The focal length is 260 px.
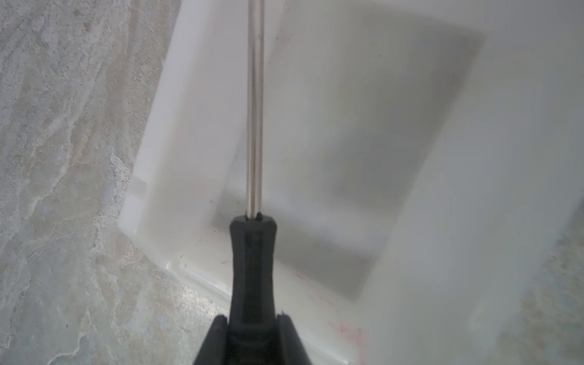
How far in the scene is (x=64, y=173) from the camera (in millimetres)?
181

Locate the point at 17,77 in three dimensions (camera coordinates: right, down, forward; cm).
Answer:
(-22.6, -8.0, 18.7)

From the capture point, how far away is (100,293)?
0.18 m

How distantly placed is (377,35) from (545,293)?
138mm

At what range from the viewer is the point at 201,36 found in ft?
0.27

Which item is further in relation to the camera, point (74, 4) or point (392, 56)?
point (74, 4)

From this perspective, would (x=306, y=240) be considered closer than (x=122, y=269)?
Yes

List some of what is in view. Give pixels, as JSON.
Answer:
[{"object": "slim metal-shafted screwdriver", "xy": [255, 150]}]

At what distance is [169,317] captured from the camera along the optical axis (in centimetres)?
16.7

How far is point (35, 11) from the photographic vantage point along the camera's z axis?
0.18 metres

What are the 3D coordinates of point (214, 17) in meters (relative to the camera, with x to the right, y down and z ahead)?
(-0.026, -0.052, 0.084)

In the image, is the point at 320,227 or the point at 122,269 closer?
the point at 320,227

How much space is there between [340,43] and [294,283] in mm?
126

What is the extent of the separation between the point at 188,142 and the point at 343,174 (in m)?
0.08

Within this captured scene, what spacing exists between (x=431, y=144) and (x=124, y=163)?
18.8 centimetres

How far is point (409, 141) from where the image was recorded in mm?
135

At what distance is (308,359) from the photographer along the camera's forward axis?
74mm

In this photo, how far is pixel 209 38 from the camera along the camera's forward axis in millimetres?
85
